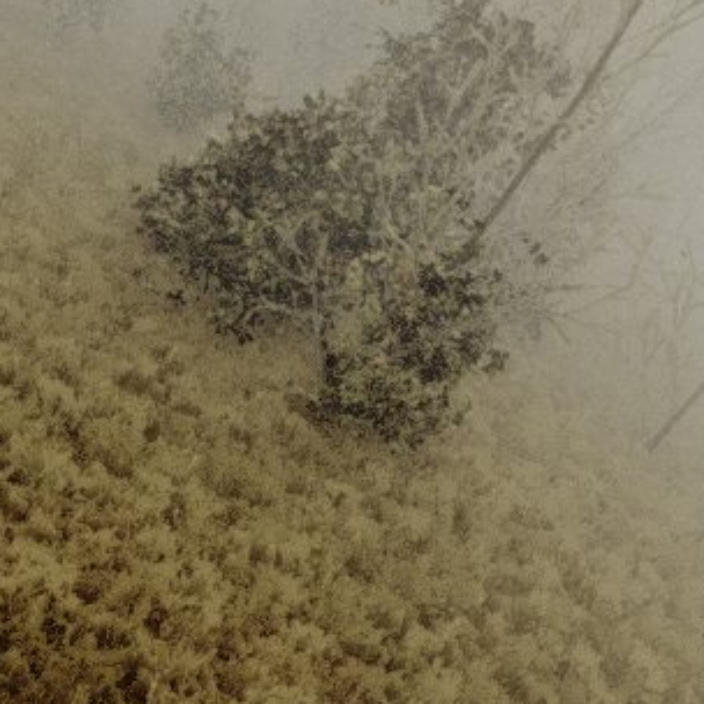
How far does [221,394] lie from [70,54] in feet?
58.4

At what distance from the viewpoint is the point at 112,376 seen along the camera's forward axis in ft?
29.6

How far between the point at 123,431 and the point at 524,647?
494 cm

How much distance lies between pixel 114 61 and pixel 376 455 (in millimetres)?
20181

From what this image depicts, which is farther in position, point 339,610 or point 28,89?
point 28,89

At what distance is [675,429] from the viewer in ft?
65.9

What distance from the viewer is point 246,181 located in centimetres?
1059

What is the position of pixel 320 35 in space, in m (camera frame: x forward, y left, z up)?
(31.24, 1.50, 12.86)

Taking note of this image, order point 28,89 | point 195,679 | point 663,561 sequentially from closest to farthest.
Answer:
point 195,679 → point 663,561 → point 28,89

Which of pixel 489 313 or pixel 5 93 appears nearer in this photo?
pixel 489 313

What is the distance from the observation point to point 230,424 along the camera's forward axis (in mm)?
9244

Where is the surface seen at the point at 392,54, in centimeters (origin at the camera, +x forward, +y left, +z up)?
(1258, -56, 481)

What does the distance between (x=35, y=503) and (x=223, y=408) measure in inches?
118

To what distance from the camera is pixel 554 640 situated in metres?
8.91

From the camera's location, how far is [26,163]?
43.1ft

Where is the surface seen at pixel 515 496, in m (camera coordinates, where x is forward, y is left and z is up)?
(12.04, -2.49, -2.31)

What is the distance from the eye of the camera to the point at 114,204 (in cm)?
1433

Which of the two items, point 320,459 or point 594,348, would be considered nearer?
point 320,459

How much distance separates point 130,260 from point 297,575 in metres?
6.19

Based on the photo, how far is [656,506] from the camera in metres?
14.6

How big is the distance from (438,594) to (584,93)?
18.8 feet

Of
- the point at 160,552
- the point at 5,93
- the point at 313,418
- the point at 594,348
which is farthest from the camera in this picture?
the point at 594,348

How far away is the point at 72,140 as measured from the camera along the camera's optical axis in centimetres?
1571
